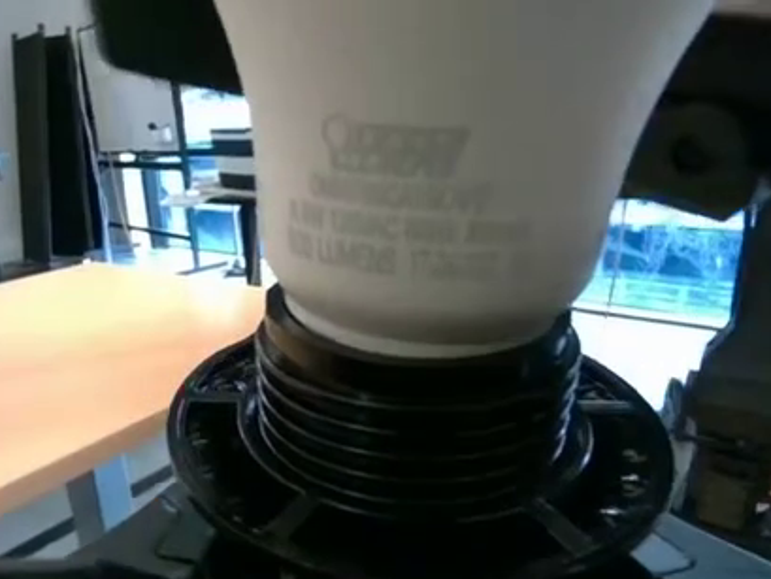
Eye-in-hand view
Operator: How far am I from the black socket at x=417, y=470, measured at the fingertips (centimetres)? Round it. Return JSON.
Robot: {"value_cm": 4}
